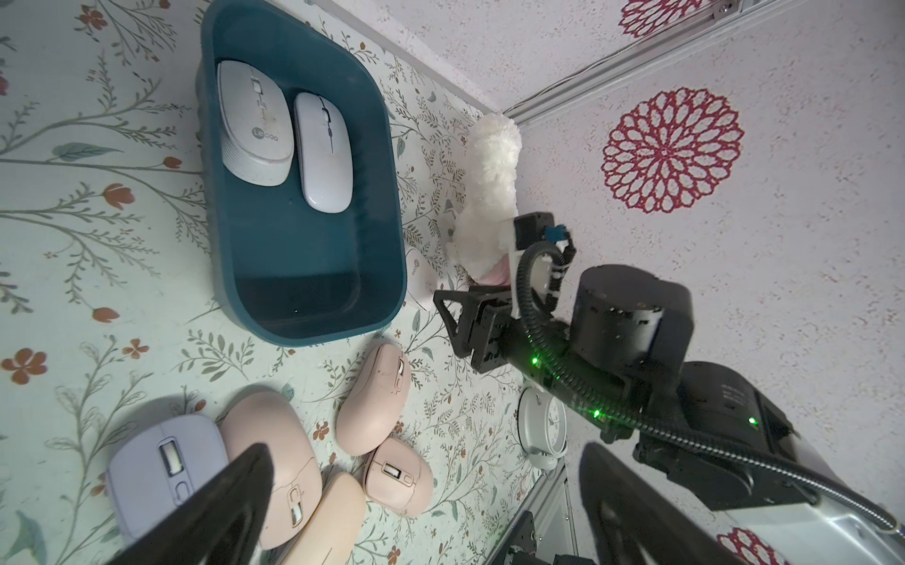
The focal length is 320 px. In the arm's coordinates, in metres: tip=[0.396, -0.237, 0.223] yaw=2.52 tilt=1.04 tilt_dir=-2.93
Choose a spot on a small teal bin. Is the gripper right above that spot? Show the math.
Small teal bin: at (309, 269)
Spot straight below the gripper: (210, 399)
Gap right in the image ≈ 0.067 m
Gap up in the image ≈ 0.106 m
Image right, in the arm's axes = (cos(yaw), sin(yaw)) = (cos(2.52), sin(2.52)) = (-0.813, 0.582)
Image up, in the arm's axes = (-sin(yaw), cos(yaw)) = (-0.582, -0.813)
Move = gap right × image right + gap up × image up = 0.067 × (-0.813, 0.582) + 0.106 × (-0.582, -0.813) = (-0.116, -0.047) m
New position = tip + move = (0.396, -0.237) + (-0.116, -0.047) = (0.280, -0.284) m
Distance to move = √((-0.116)² + (-0.047)²) = 0.125 m
Lined up (within 0.02 m)? 0.125 ≥ 0.02, so no
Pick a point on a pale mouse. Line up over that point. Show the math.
Pale mouse: at (372, 407)
Spot straight below the gripper: (210, 399)
Gap right in the image ≈ 0.127 m
Gap up in the image ≈ -0.016 m
Image right, in the arm's axes = (cos(yaw), sin(yaw)) = (cos(2.52), sin(2.52)) = (-0.813, 0.582)
Image up, in the arm's axes = (-sin(yaw), cos(yaw)) = (-0.582, -0.813)
Move = gap right × image right + gap up × image up = 0.127 × (-0.813, 0.582) + (-0.016) × (-0.582, -0.813) = (-0.094, 0.087) m
New position = tip + move = (0.396, -0.237) + (-0.094, 0.087) = (0.302, -0.150) m
Distance to move = √((-0.094)² + 0.087²) = 0.128 m
Lined up to begin with (within 0.02 m)? 0.128 ≥ 0.02, so no
